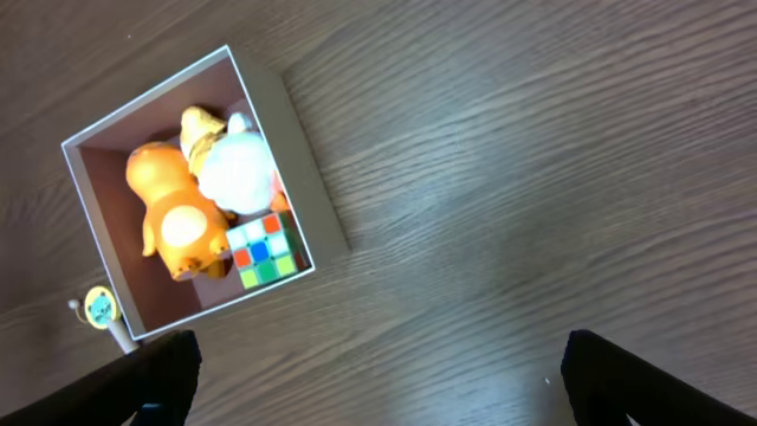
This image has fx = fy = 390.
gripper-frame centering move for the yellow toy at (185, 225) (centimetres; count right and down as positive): [-17.8, 8.8]
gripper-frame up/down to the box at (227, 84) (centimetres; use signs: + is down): -3.0
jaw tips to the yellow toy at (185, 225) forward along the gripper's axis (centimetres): 24.4
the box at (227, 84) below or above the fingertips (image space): above
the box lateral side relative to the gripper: left
